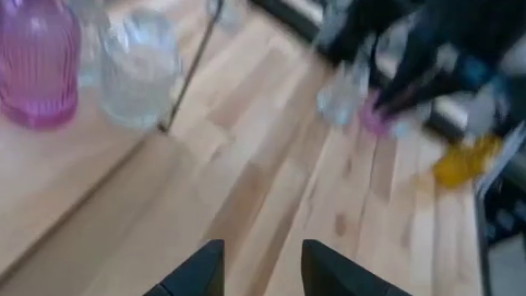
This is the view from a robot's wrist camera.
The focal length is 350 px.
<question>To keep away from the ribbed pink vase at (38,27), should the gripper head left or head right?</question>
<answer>right</answer>
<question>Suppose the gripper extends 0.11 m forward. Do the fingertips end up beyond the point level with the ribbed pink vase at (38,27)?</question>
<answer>no</answer>
